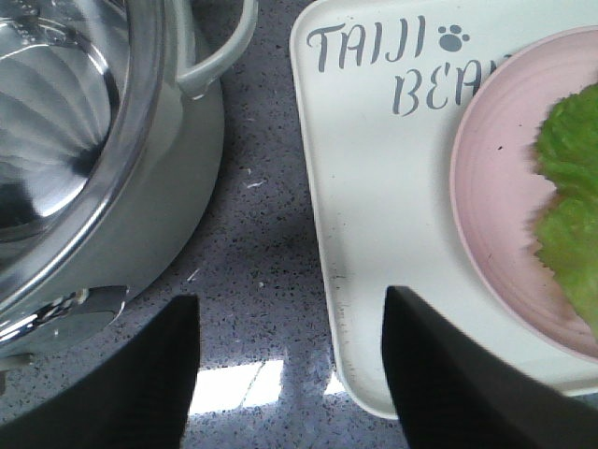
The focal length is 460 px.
Does the TCP fall short of the tray at 389,72 after 300 mm along its heading?
(A) Yes
(B) No
(B) No
Lateral shift needed to align the end effector with the tray at 389,72?
(A) right by 71 mm
(B) left by 71 mm
(A) right by 71 mm
